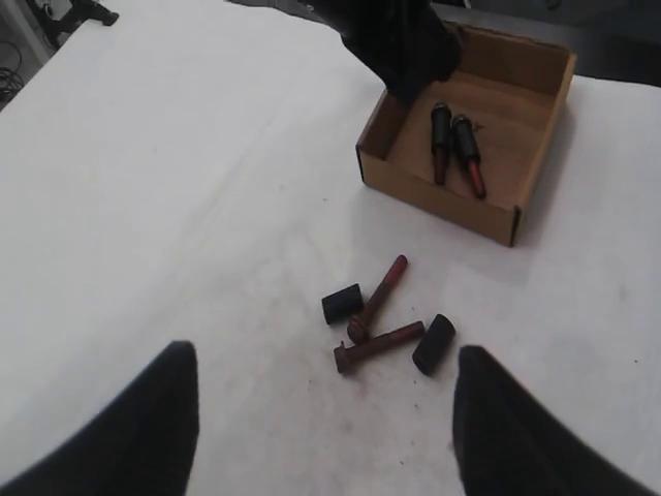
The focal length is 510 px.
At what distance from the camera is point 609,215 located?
1.220 feet

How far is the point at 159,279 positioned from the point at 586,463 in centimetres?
39.3

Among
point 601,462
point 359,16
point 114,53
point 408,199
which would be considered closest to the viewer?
point 601,462

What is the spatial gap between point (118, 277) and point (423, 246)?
0.261 metres

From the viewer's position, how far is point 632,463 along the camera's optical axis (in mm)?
286

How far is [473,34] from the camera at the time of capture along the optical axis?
0.470m

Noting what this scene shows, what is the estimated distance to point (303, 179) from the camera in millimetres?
455

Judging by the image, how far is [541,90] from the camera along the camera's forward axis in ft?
1.477

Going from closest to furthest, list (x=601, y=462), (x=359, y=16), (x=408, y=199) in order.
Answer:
(x=601, y=462) → (x=359, y=16) → (x=408, y=199)

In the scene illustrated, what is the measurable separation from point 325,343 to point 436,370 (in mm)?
79

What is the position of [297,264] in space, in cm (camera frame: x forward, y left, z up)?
(40.5, 2.5, -3.1)

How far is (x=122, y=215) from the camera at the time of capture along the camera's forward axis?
1.563 ft

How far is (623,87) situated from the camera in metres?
0.441

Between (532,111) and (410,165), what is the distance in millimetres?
119

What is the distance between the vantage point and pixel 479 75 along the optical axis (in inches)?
18.79

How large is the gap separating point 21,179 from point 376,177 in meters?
0.384

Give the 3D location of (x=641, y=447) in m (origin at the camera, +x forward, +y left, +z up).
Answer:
(0.285, -0.176, -0.125)

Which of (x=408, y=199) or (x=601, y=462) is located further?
(x=408, y=199)

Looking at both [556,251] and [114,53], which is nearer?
[556,251]

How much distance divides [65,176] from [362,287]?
1.133 ft

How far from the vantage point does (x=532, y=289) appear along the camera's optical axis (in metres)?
0.353

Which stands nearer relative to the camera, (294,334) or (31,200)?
(294,334)

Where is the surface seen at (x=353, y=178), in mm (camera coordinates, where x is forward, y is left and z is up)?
(444, -22, 42)
